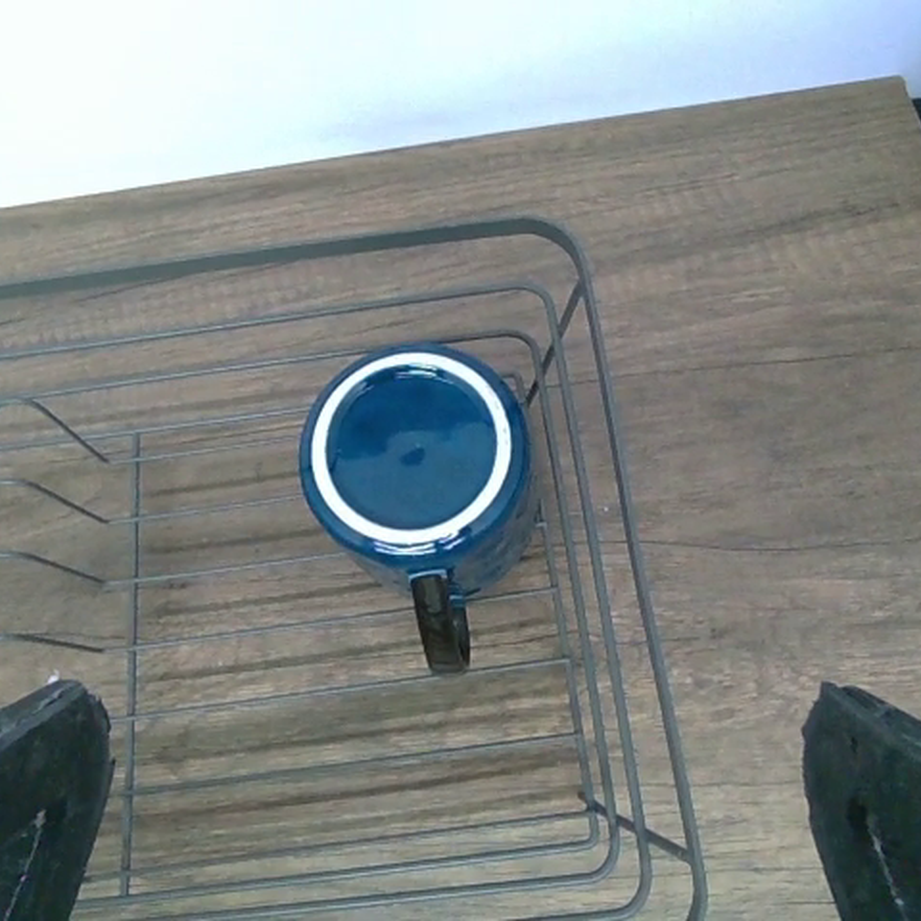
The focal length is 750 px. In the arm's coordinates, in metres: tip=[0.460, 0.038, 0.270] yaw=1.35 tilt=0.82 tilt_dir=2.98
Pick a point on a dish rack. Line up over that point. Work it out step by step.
Dish rack: pixel (70, 503)
Spot straight below the gripper: (486, 753)
Gap right in the picture ≈ -0.198 m
Gap up in the picture ≈ 0.109 m
Picture right, in the arm's axes = (cos(yaw), sin(yaw)) = (cos(1.35), sin(1.35)) = (0.219, 0.976)
Picture up, in the arm's axes = (-sin(yaw), cos(yaw)) = (-0.976, 0.219)
Move = gap right × picture right + gap up × picture up = -0.198 × (0.219, 0.976) + 0.109 × (-0.976, 0.219) = (-0.150, -0.169) m
Target = tip + move = (0.460, 0.038) + (-0.150, -0.169) = (0.310, -0.131) m
Length of the move = √((-0.150)² + (-0.169)²) = 0.226 m
Already lined up (within 0.02 m)? 0.226 ≥ 0.02, so no
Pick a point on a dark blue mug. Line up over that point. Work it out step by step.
Dark blue mug: pixel (415, 465)
Spot straight below the gripper: (486, 753)
Gap right in the picture ≈ -0.022 m
Gap up in the picture ≈ 0.091 m
Picture right, in the arm's axes = (cos(yaw), sin(yaw)) = (cos(1.35), sin(1.35)) = (0.219, 0.976)
Picture up, in the arm's axes = (-sin(yaw), cos(yaw)) = (-0.976, 0.219)
Move = gap right × picture right + gap up × picture up = -0.022 × (0.219, 0.976) + 0.091 × (-0.976, 0.219) = (-0.094, -0.002) m
Target = tip + move = (0.460, 0.038) + (-0.094, -0.002) = (0.366, 0.036) m
Length of the move = √((-0.094)² + (-0.002)²) = 0.094 m
Already lined up (within 0.02 m)? 0.094 ≥ 0.02, so no
